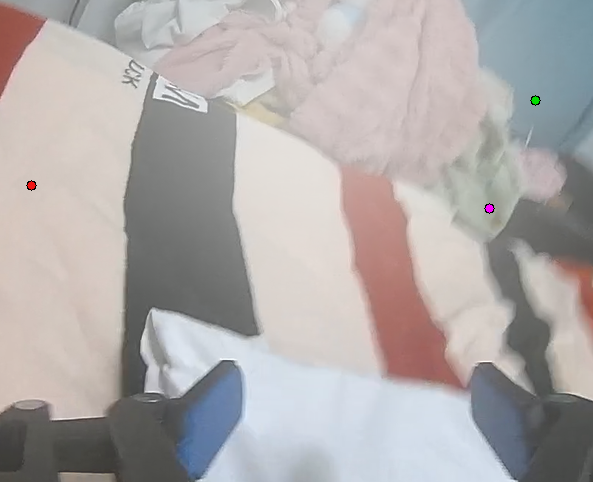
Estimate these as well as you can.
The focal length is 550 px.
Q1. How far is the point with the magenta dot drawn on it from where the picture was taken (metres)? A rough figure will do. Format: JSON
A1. {"value_m": 1.31}

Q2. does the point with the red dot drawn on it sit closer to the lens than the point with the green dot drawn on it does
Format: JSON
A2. {"value": true}

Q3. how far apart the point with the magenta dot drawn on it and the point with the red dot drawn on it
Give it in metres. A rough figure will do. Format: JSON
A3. {"value_m": 1.19}

